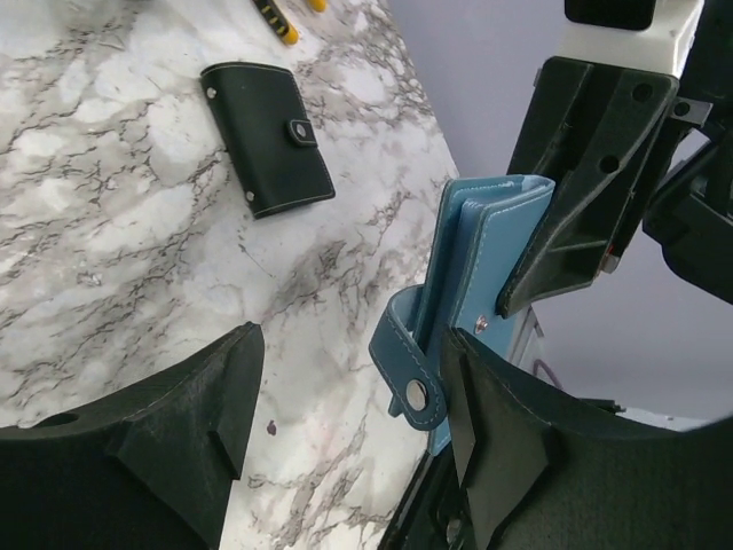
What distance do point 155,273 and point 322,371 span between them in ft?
0.469

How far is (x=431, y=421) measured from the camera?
14.2 cm

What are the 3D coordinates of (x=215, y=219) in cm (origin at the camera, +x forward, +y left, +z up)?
(29.5, 10.2, 4.0)

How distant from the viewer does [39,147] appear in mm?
222

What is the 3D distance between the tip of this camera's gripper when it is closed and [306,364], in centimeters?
19.1

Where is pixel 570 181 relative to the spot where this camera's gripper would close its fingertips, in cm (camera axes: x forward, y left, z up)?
(4.8, -9.5, 6.2)

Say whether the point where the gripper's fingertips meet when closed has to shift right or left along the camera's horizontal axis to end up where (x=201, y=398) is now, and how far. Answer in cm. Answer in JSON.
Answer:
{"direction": "left", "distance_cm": 3.0}

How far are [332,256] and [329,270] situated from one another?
0.57 inches

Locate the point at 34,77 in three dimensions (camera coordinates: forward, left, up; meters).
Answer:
(0.227, 0.171, 0.104)

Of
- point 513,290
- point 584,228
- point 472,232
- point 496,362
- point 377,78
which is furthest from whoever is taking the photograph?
point 377,78

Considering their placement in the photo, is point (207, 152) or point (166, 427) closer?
point (166, 427)

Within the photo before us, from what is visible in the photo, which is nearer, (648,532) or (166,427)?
(648,532)

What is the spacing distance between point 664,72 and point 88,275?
11.36 inches

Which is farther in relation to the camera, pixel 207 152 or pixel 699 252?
pixel 207 152

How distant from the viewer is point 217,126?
1.022 ft

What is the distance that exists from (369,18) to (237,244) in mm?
366

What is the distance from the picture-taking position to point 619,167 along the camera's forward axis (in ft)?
0.630

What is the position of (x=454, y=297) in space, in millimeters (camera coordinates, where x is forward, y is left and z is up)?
(152, -28, -6)

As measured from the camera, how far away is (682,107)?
0.664 feet

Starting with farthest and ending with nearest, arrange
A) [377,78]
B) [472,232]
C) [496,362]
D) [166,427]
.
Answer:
[377,78]
[472,232]
[496,362]
[166,427]

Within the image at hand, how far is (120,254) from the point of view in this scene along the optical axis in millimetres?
242

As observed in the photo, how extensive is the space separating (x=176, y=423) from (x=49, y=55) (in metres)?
0.248

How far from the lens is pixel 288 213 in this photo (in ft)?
1.142

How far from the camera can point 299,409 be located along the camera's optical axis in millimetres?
316

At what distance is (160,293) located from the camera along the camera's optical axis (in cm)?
25.5

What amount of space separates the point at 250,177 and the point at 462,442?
0.807 ft

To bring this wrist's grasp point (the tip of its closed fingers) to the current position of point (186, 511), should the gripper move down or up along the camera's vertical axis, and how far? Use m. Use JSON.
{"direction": "down", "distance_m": 0.027}
